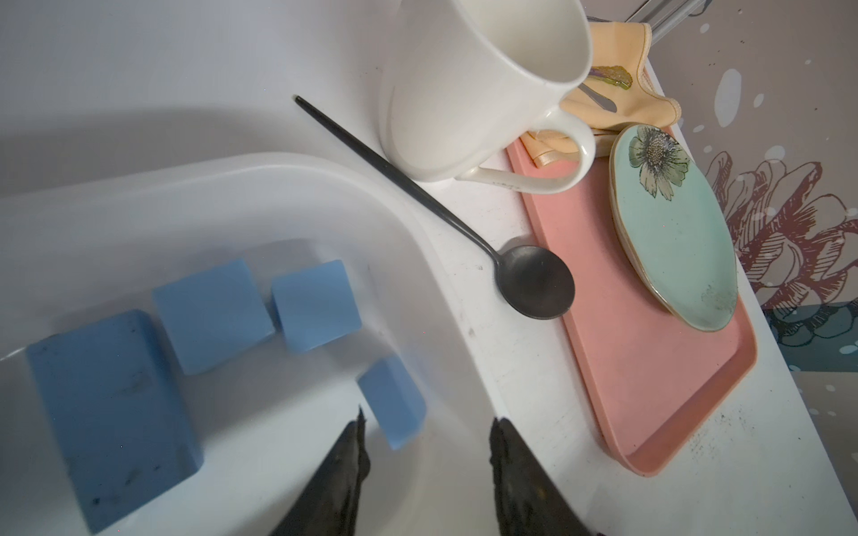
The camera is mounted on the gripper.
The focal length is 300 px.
Along the approach axis only, how far from the fingertips to the white tray seen at (418, 241) in inches? No need to be exact. Answer: 2
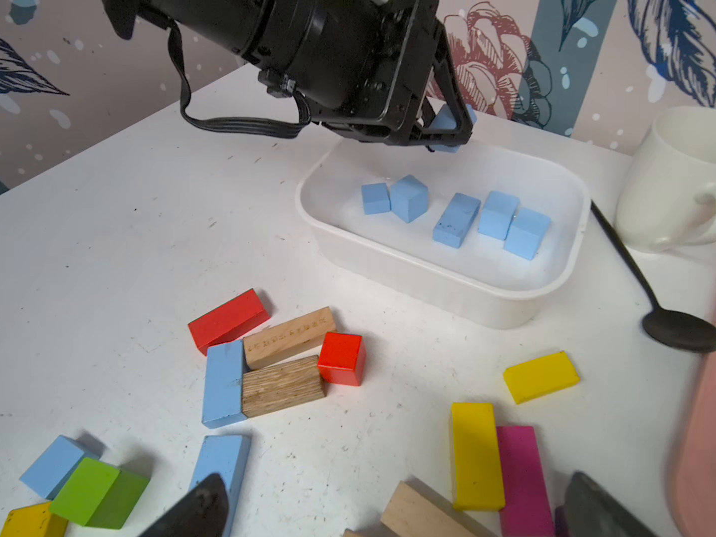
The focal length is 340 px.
Along the approach axis only, how far from the fingertips to the blue cube in inches? No need to be exact. Answer: 4
